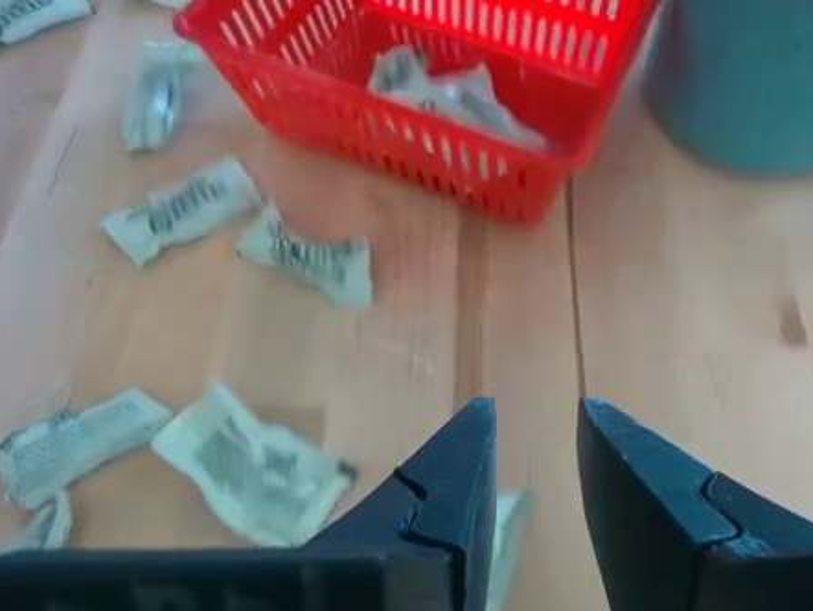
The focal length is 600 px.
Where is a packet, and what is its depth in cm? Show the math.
Location: (192, 208)
Edge pixels: (118, 244), (250, 179)
Apparent size = √((250 − 118)² + (244 − 179)²) = 147 px
True size ≈ 5.4 cm
Distance = focal length × true size / apparent size = 600 × 5.4 / 147 = 22.0 cm
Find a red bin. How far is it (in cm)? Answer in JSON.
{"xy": [466, 168], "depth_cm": 21.2}
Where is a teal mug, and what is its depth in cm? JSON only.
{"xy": [777, 74], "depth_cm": 20.7}
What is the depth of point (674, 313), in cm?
22.6
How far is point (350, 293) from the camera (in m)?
0.22
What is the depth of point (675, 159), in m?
0.26
